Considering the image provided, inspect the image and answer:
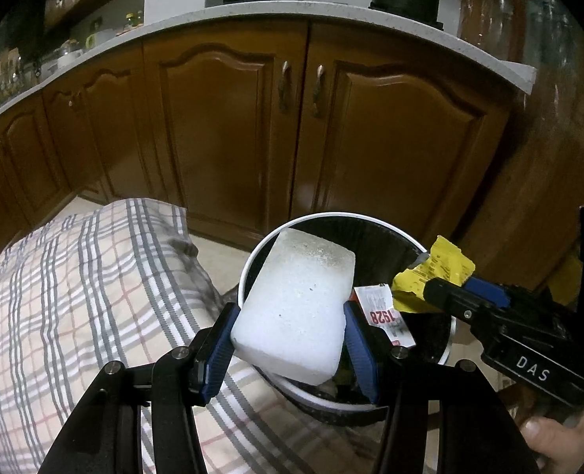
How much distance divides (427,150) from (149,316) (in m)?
0.559

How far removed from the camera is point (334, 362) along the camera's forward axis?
9.4 cm

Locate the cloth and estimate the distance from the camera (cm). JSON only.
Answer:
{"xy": [84, 301], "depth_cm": 17.9}

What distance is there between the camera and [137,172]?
74.9 centimetres

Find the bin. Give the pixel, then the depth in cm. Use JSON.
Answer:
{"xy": [342, 219], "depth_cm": 26.7}

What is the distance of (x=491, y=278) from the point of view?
0.480 m

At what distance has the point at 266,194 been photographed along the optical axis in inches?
26.05

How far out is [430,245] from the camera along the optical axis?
60.6cm

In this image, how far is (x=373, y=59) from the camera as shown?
0.356m

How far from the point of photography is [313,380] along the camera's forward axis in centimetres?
10.0

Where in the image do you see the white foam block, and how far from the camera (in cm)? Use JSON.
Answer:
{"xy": [297, 305], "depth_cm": 10.9}

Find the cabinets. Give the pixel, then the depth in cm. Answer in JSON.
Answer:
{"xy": [230, 144], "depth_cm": 58.2}

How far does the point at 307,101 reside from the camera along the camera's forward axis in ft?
1.497

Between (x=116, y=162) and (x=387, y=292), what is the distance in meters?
1.002

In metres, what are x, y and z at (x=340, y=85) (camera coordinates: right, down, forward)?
(0.097, -0.306, 0.414)

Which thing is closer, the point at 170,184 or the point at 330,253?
the point at 330,253

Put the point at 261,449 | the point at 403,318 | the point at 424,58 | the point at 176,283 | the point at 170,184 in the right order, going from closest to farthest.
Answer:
the point at 261,449 < the point at 176,283 < the point at 403,318 < the point at 424,58 < the point at 170,184

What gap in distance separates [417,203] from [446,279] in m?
0.461

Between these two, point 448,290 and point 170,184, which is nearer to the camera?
point 448,290

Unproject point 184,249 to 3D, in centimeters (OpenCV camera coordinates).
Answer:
(-13.5, 1.5, 28.5)

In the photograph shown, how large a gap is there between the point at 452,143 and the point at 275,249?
0.495 metres
